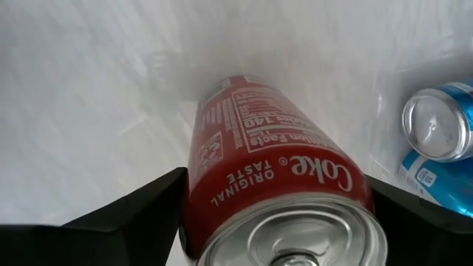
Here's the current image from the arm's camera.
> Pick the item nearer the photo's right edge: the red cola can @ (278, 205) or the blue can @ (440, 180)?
the blue can
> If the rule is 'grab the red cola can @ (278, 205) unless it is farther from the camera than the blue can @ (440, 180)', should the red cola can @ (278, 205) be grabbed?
yes
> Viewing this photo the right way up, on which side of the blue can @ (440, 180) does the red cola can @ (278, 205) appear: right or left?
left
